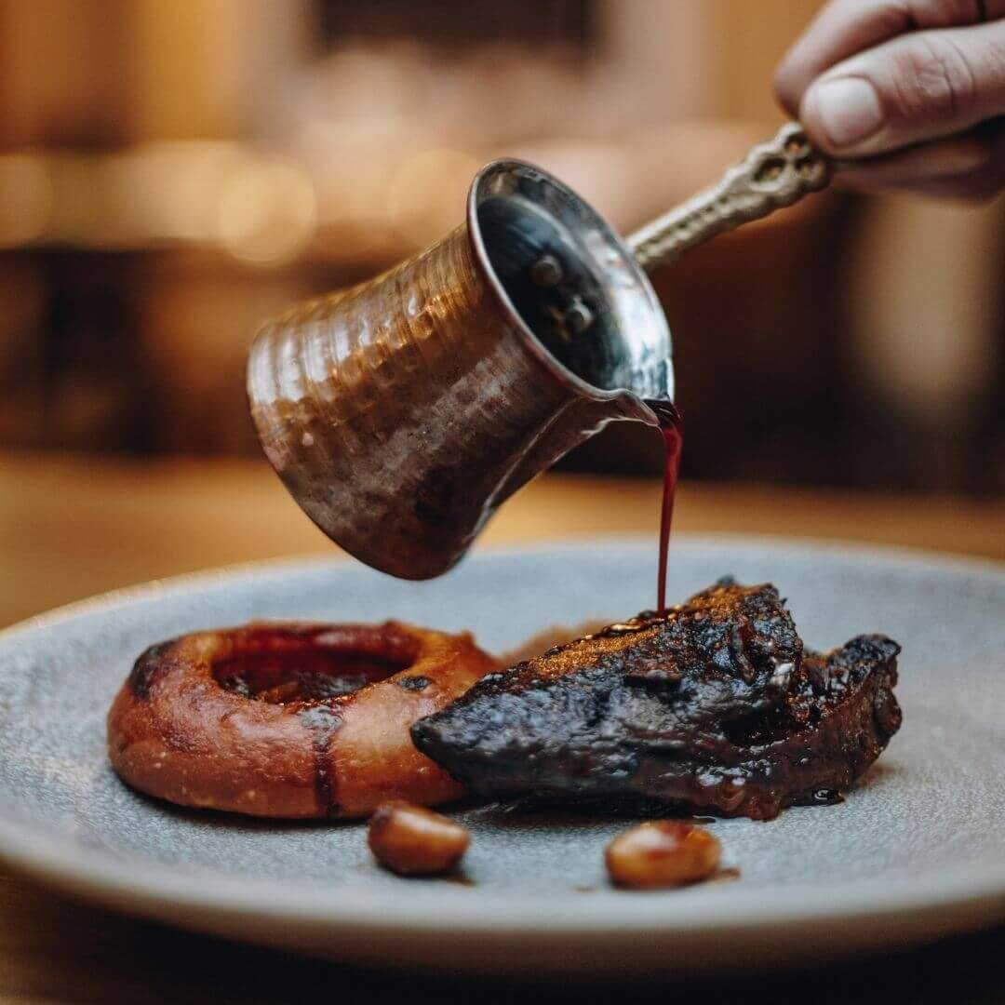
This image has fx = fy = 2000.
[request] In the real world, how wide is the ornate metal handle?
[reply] 1.2 cm
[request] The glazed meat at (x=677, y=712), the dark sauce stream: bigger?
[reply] the glazed meat
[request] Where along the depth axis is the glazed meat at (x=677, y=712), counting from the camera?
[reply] 38.2 cm
